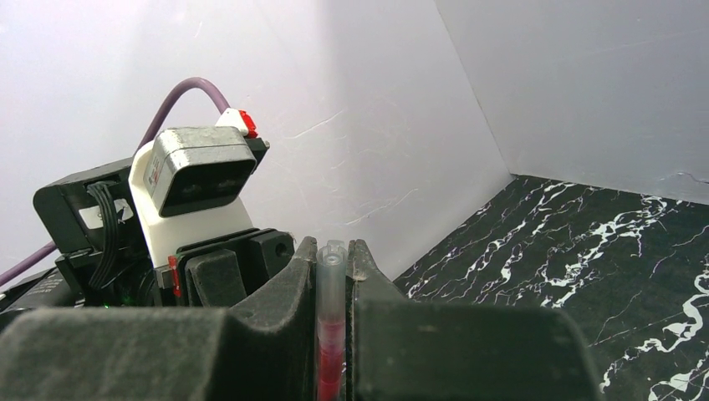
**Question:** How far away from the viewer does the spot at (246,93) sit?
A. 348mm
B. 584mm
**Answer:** B

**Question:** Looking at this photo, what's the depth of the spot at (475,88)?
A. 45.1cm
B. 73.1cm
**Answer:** B

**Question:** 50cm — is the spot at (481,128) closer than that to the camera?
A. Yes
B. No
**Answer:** B

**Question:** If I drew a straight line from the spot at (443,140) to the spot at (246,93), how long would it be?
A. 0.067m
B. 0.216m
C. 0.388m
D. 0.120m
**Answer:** C

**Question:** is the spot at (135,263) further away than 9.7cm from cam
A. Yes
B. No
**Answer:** A

